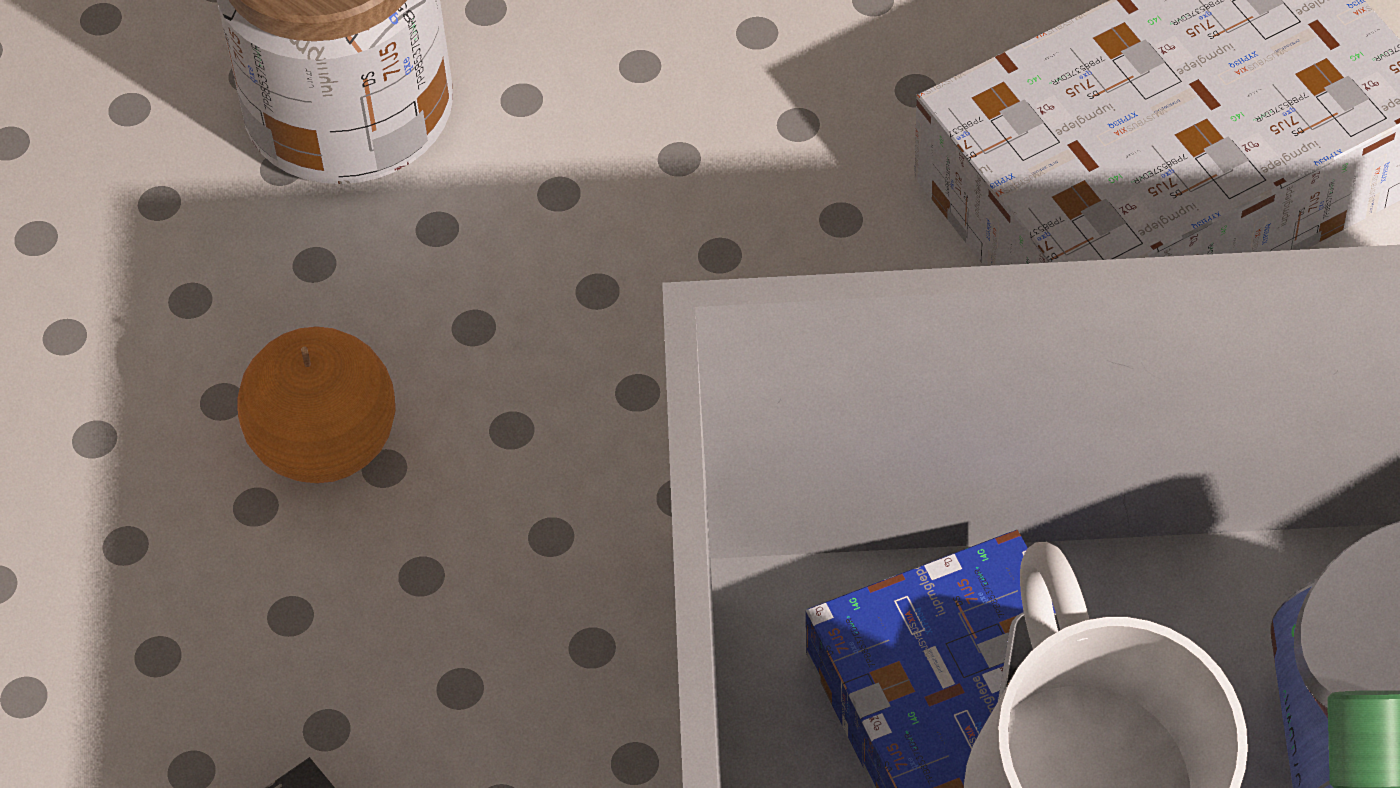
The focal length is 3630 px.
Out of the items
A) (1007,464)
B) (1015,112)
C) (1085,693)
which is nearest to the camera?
(1085,693)

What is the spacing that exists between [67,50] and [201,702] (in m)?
0.33

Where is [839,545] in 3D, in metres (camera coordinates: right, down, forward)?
(0.053, 0.057, 1.374)

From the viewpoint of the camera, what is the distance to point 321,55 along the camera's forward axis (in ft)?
4.63

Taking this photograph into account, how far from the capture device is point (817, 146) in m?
1.49

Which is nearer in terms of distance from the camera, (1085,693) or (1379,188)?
(1085,693)

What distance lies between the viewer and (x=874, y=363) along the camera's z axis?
127.2cm

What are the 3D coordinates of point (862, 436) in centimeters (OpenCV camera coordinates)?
(5.9, 1.5, 131.1)

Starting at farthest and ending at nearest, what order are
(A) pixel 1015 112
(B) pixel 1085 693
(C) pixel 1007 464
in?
(A) pixel 1015 112, (C) pixel 1007 464, (B) pixel 1085 693

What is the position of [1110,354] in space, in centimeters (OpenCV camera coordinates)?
(14.4, -1.4, 127.3)

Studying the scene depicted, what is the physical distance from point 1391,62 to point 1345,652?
12.15 inches

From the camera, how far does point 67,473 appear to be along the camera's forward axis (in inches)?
55.64

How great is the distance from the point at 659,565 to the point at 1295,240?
288 mm

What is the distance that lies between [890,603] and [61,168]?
41.1 centimetres

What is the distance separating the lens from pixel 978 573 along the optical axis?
1331 millimetres

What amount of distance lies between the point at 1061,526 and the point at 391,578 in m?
0.26

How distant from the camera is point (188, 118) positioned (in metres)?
1.51

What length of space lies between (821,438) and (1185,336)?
0.454ft

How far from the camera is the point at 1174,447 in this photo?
132.5cm

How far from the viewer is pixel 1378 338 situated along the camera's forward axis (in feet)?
4.17

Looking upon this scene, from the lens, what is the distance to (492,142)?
4.909ft

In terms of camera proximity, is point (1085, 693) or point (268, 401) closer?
point (1085, 693)

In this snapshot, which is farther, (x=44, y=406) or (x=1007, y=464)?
(x=44, y=406)
